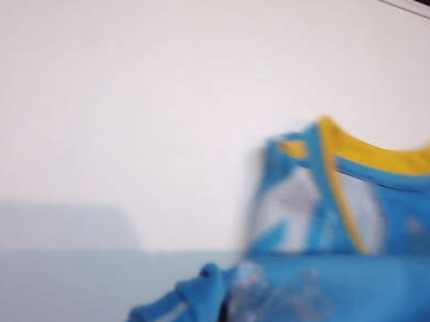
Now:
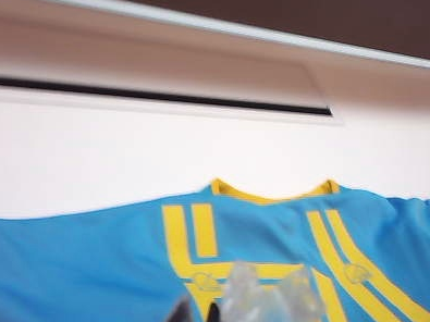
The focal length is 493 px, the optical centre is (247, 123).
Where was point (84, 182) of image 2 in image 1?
[140, 26]
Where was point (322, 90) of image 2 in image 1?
out of view
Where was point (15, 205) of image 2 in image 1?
[40, 35]
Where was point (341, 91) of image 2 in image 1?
out of view
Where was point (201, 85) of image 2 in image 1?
out of view
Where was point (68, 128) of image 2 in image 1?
out of view
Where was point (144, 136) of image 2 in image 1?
out of view
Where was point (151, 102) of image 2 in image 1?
out of view
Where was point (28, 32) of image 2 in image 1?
out of view
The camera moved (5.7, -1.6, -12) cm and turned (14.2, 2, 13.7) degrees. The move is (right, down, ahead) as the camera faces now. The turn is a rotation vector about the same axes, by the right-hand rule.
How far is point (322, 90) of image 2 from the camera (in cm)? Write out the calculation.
In image 1: out of view, so can't triangulate
Estimated depth ~ 64.5 cm
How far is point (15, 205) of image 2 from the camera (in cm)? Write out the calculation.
In image 1: (40, 35)
Lens distortion: small
Without the rotation = (40, 35) rotated by (-14.2, -2, -13.7) degrees = (19, 211)
Shift in y = 211 - 205 = 6 px, too small to triangulate
Estimated depth ~ 34.8 cm
